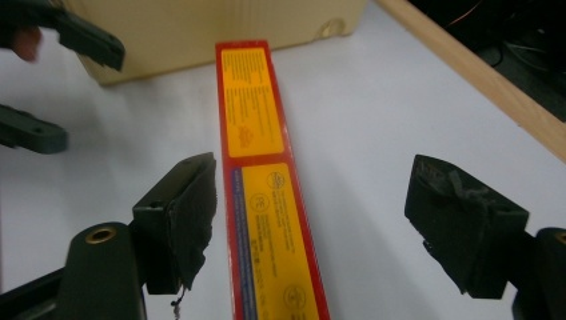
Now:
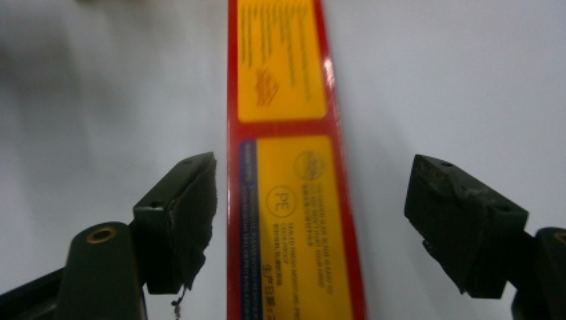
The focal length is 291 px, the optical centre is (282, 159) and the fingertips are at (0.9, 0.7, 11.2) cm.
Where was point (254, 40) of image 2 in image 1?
[236, 109]
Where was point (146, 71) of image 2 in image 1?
[156, 132]
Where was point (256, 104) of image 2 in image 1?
[240, 146]
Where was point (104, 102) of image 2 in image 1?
[125, 153]
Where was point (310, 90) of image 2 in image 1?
[273, 136]
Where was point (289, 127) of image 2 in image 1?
[261, 159]
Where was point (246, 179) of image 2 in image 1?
[236, 190]
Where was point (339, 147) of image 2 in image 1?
[293, 169]
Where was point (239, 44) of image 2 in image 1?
[226, 111]
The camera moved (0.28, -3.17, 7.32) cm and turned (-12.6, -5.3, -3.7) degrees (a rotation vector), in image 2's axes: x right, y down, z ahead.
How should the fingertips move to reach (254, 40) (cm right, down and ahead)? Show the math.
Match in image 1: (236, 109)
Lens distortion: small
Without the rotation = (236, 109) rotated by (12.6, 5.3, 3.7) degrees = (267, 38)
Shift in x = 267 - 254 = 13 px
Pixels from centre = 267 - 282 = -15 px
Depth = (focal length · move right - pixels from centre · move ahead) / shift = (291 · 0.28 - (-15) · 7.32) / 13 = (81.48 - (-109.8)) / 13 = 191.28 / 13 = 14.7 cm
Right of the camera = (x - centre x) · depth / focal length = (254 - 282) · 14.7 / 291 = -1.4 cm
Down from the camera = (y - centre y) · depth / focal length = (40 - 159) · 14.7 / 291 = -6.0 cm
Offset = (right, down, depth) - fingertips = (-1.4, -6.0, 14.7) - (0.9, 0.7, 11.2) = (-2.3, -6.7, 3.5) cm
Between the fingers? no
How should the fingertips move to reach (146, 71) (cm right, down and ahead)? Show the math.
Match in image 1: (156, 132)
Lens distortion: small
Without the rotation = (156, 132) rotated by (12.6, 5.3, 3.7) degrees = (186, 60)
Shift in x = 186 - 146 = 40 px
Pixels from centre = 186 - 282 = -96 px
Depth = (focal length · move right - pixels from centre · move ahead) / shift = (291 · 0.28 - (-96) · 7.32) / 40 = (81.48 - (-702.72)) / 40 = 784.2 / 40 = 19.6 cm
Right of the camera = (x - centre x) · depth / focal length = (146 - 282) · 19.6 / 291 = -9.2 cm
Down from the camera = (y - centre y) · depth / focal length = (71 - 159) · 19.6 / 291 = -5.9 cm
Offset = (right, down, depth) - fingertips = (-9.2, -5.9, 19.6) - (0.9, 0.7, 11.2) = (-10.1, -6.6, 8.4) cm
Between the fingers? no
